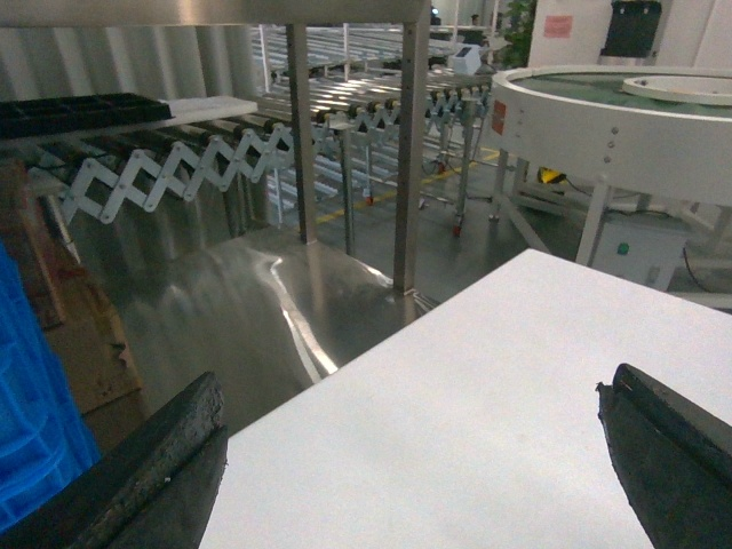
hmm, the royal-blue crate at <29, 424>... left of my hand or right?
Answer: left
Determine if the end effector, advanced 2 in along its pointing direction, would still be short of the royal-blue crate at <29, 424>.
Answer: Yes.
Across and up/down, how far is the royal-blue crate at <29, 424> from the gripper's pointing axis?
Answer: 9.5 in left, 6.6 in down.
